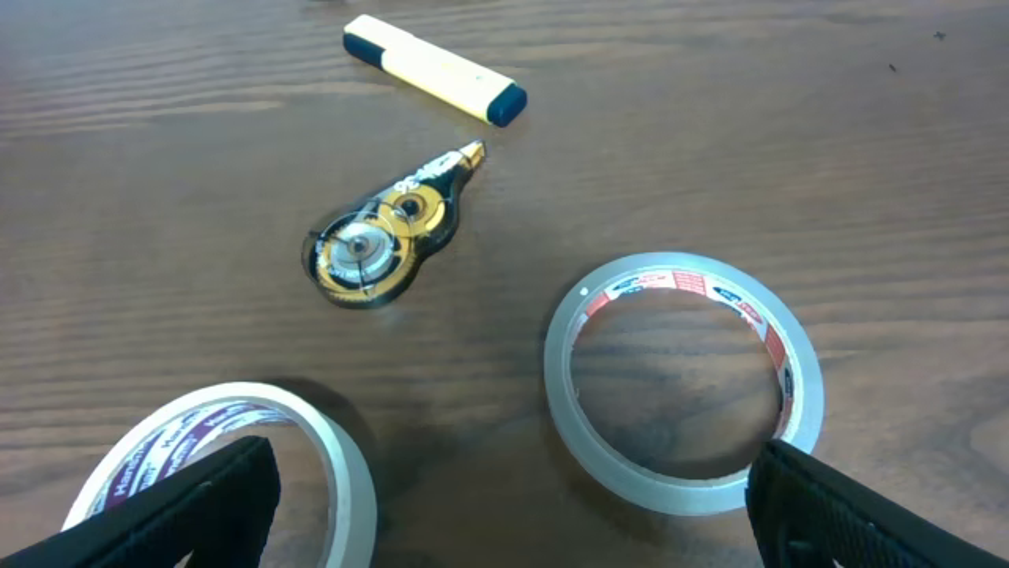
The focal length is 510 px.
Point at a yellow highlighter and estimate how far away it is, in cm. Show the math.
Position in the image: (464, 84)
Edges: (424, 89), (443, 49)
Apparent span = sqrt((443 - 424)^2 + (89 - 49)^2) = 44 px
Physical span: about 2.4 cm
Distance = focal length * physical span / apparent span = 510 * 2.4 / 44 = 27.8 cm
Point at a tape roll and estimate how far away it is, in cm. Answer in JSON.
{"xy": [673, 270], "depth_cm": 20.1}
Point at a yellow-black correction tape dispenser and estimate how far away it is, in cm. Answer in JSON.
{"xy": [369, 243], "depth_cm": 21.5}
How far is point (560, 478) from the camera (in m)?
0.174
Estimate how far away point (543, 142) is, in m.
0.251
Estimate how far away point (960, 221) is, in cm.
20.9
